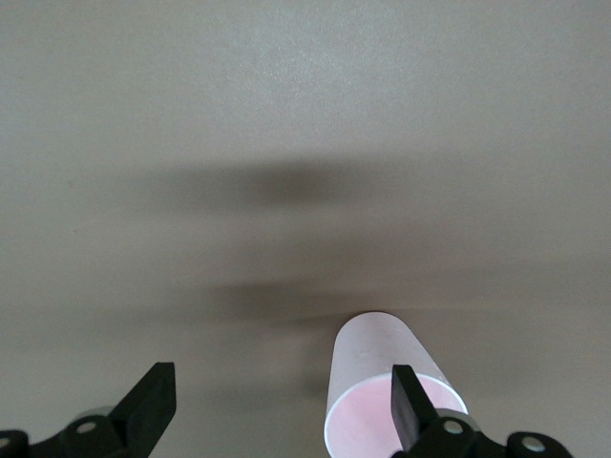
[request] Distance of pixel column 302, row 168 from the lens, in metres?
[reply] Roughly 0.233 metres from the viewpoint.
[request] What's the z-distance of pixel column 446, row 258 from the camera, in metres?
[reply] Roughly 0.252 metres.
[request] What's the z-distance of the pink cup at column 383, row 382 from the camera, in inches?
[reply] Depth: 7.2 inches.
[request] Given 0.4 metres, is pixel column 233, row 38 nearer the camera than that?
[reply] Yes
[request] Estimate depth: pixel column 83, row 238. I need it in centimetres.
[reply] I'd estimate 24.6 centimetres.
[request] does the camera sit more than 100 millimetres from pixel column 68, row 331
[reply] Yes
